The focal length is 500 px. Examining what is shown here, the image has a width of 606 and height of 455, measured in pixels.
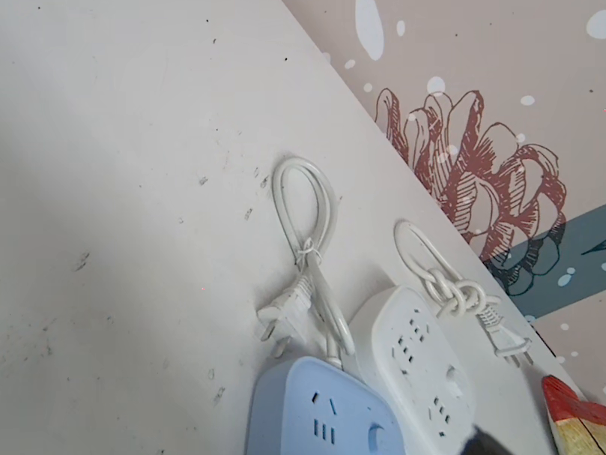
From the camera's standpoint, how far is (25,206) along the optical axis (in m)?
0.228

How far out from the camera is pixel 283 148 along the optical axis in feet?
1.355

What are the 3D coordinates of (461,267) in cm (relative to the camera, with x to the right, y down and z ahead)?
(15.3, 3.4, 55.9)

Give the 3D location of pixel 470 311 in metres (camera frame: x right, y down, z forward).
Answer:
(0.146, 0.068, 0.512)

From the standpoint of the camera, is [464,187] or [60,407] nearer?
[60,407]

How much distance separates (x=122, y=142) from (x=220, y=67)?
0.433ft

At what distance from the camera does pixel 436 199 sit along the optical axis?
0.614m

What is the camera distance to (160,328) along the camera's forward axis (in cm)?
26.3

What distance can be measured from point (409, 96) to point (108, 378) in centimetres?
43.5

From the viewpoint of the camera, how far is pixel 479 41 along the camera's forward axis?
51.7cm

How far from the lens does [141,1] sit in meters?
0.351

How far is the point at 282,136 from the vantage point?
1.373ft

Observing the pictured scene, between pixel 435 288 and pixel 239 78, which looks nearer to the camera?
pixel 239 78

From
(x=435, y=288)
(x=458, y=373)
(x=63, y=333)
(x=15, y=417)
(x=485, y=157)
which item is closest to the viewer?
(x=15, y=417)

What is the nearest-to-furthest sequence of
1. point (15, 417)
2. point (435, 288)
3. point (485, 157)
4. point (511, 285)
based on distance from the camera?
point (15, 417) < point (435, 288) < point (485, 157) < point (511, 285)

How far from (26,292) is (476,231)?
51.5 centimetres

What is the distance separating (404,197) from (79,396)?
15.16 inches

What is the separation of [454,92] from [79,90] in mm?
397

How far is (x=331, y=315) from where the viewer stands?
355 millimetres

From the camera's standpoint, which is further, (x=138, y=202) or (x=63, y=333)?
(x=138, y=202)

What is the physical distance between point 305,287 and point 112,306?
13.7cm

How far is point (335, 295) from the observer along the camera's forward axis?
0.389 meters

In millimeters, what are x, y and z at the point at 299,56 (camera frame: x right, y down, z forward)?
(-6, -159, 495)
